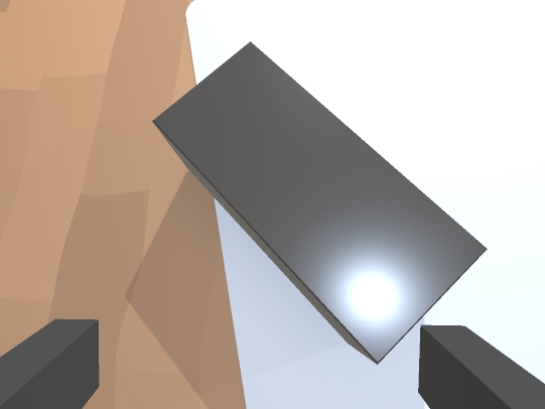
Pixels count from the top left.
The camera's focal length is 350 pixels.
Please compute the straight-line distance between the surface at (172,44) and the box at pixel (318,200). Answer in cm. Tell me briefly. Answer: My estimate is 19 cm.
Which object has the greater depth, the surface at (300,389) or the box at pixel (318,200)? Tell me briefly. Answer: That would be the surface at (300,389).
What depth does the camera see the surface at (388,141) at? Answer in cm. Tell me briefly. Answer: I'd say 24 cm.
Tell me the distance from the camera to the surface at (78,113). Answer in cm. Tell me briefly. Answer: Depth: 26 cm.
Work out which of the surface at (172,44) and the surface at (158,304) is closer to the camera. Tell me briefly. Answer: The surface at (158,304) is closest.
The surface at (355,166): more than 10 cm from the lens or not? (Y/N) Answer: Y
what's the real distance the surface at (355,166) to the surface at (300,389)
Answer in cm. Tell me briefly. Answer: I get 13 cm.
Find out if the surface at (397,281) is farther than 20 cm from the camera
(Y/N) Answer: N
